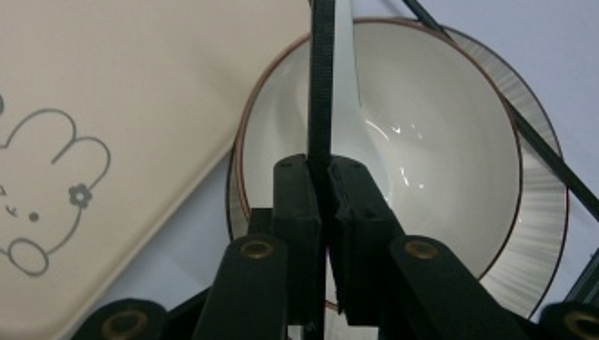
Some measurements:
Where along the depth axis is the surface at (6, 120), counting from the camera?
7.4 inches

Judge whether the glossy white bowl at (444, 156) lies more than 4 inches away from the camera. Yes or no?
yes

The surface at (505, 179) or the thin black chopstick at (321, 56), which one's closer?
the thin black chopstick at (321, 56)

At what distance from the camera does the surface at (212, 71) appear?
8.3 inches

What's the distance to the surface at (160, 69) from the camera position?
8.1 inches

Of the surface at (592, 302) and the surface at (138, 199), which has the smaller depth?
the surface at (138, 199)

